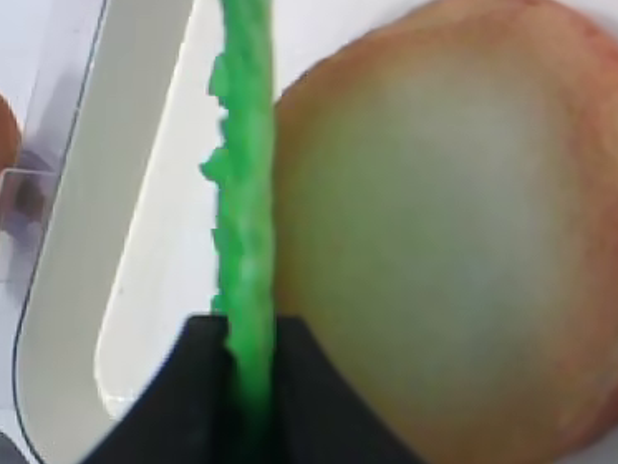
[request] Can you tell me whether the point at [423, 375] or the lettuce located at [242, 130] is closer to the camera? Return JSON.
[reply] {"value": "lettuce located at [242, 130]"}
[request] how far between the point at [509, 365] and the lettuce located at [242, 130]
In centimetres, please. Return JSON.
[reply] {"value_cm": 6.6}
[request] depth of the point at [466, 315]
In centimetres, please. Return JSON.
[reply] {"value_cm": 15.3}
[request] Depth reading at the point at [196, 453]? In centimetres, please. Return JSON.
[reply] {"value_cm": 8.1}
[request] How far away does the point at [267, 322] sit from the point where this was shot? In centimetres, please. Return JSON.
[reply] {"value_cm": 11.3}
